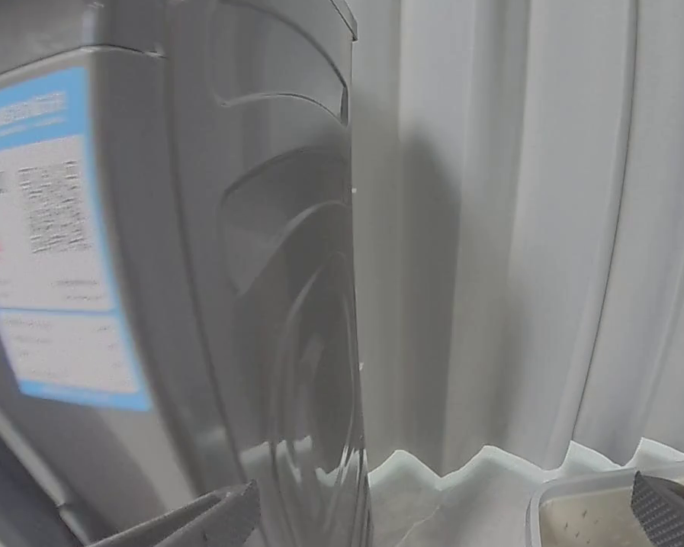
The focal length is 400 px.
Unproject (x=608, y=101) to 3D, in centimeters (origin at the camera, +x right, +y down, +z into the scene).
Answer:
(39.8, -27.7, 49.5)

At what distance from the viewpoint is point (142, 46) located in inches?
4.21

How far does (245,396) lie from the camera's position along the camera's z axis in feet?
0.614

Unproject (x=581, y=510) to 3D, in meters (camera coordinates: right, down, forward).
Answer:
(0.257, 0.272, 0.348)

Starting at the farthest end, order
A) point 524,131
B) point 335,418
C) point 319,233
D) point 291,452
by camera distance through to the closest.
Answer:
point 524,131, point 335,418, point 319,233, point 291,452

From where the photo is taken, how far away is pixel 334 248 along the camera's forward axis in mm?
381

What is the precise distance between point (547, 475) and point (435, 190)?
66.4cm

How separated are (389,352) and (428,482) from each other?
31.7 centimetres

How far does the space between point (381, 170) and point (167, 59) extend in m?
0.539

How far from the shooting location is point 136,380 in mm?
128

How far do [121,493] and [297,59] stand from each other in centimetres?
26.1

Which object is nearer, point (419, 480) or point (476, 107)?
point (476, 107)

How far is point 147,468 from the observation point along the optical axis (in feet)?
0.471

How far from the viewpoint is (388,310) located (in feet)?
2.340

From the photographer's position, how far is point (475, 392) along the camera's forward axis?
71.6 cm

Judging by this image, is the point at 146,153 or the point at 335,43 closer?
the point at 146,153

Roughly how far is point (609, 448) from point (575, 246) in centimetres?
49.8

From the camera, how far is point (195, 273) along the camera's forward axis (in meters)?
0.146

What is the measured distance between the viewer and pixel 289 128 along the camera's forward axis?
247mm

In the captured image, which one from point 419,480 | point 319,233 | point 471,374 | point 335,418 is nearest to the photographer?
point 319,233

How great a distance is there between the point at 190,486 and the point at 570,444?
3.021 feet

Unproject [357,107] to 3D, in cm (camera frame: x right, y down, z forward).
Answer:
(1.6, -24.9, 58.0)

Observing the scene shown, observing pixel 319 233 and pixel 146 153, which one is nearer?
pixel 146 153
